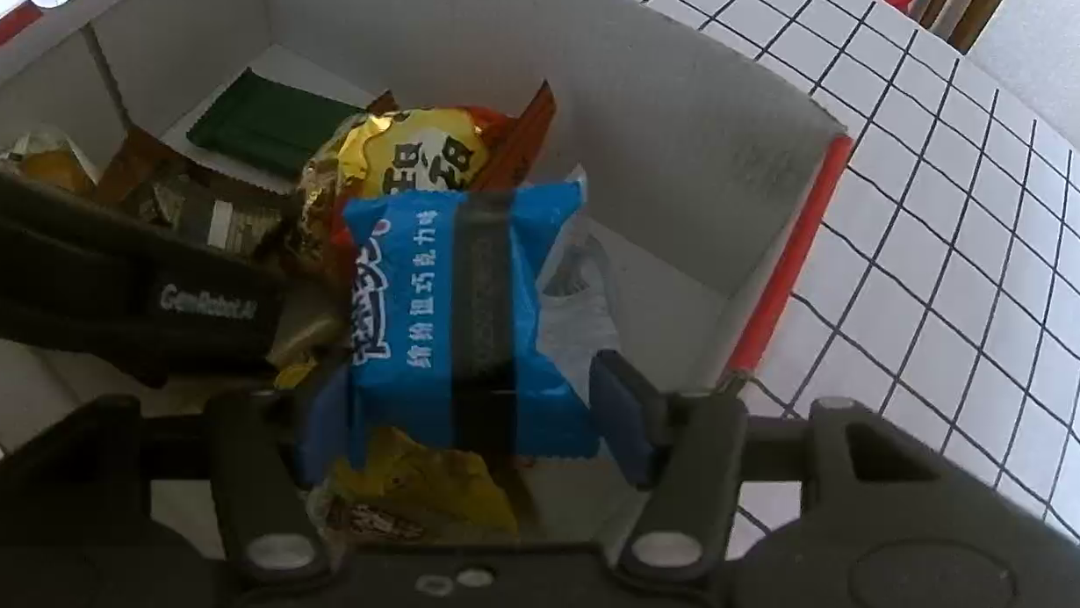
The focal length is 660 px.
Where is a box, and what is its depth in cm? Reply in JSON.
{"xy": [712, 164], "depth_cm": 22.1}
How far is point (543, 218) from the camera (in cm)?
14.7
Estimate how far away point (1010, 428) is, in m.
0.222
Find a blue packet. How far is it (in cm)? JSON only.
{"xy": [444, 363], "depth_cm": 12.9}
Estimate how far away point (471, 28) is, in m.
0.254
